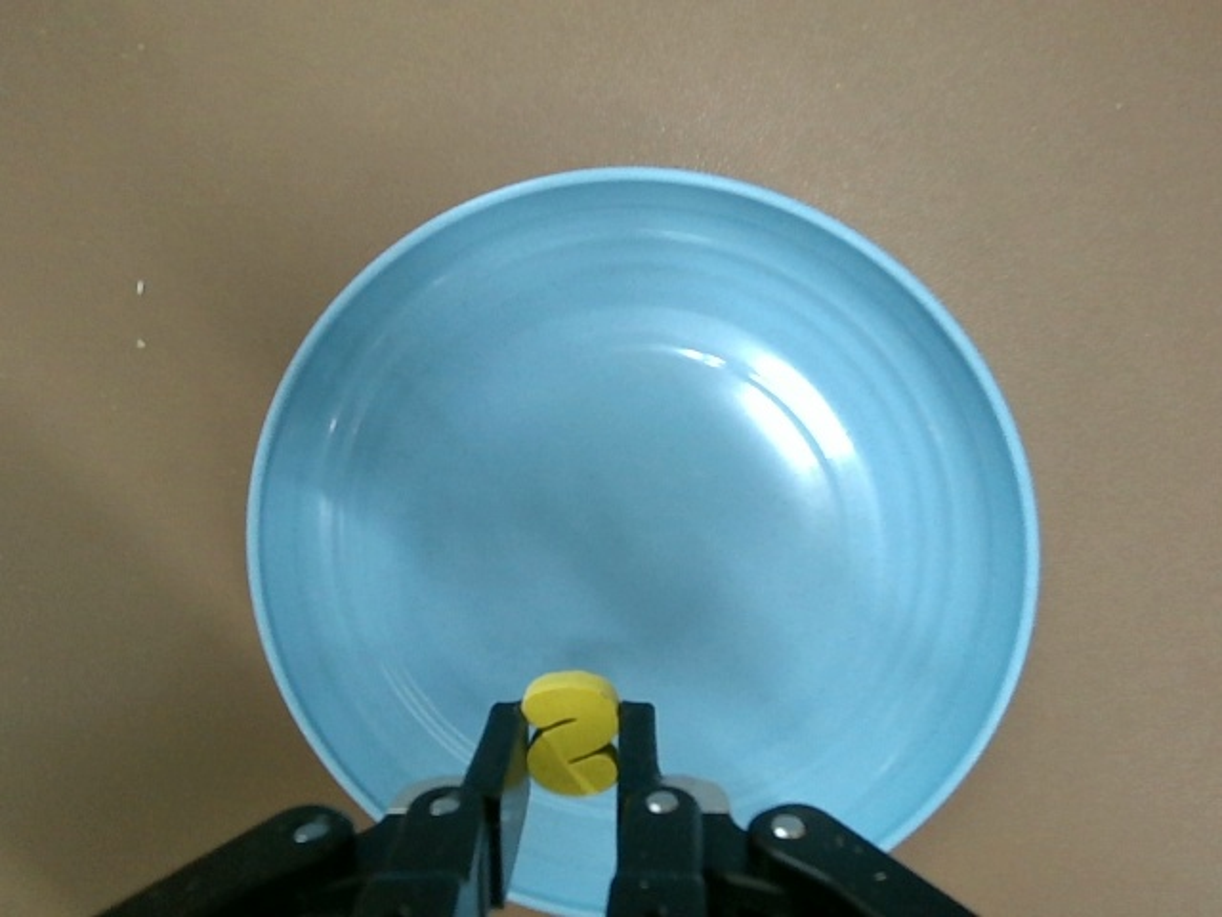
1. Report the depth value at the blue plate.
Somewhere near 19.7 cm.
